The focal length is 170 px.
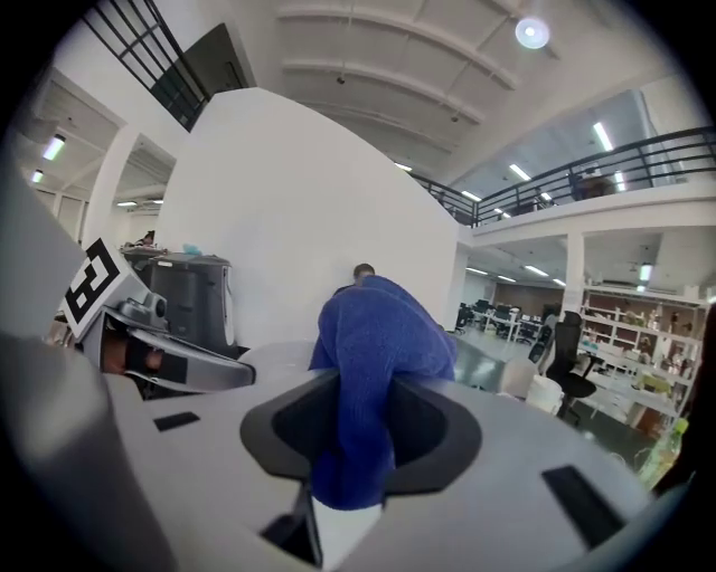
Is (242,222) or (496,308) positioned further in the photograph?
(496,308)

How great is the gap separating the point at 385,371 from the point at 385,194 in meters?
1.960

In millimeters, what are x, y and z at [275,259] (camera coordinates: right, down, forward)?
(-846, -258, 1518)

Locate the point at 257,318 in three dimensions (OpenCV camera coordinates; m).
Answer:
(-1.063, 0.333, 1.528)

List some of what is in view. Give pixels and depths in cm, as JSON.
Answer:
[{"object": "cloth", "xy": [375, 359], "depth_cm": 9.4}]

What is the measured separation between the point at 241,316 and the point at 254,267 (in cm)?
52.5

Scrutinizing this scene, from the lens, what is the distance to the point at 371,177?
5.453 ft

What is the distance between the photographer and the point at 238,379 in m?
0.101

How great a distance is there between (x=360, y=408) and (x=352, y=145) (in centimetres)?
222.7

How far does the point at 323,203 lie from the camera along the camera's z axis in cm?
157.4

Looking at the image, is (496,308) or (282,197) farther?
(496,308)

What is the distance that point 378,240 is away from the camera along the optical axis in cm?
175.4

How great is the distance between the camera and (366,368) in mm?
93

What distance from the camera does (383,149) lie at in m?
5.243

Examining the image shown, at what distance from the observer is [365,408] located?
84mm

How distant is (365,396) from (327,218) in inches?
67.82

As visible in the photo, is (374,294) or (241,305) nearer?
(374,294)

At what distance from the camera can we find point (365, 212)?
168.7 cm
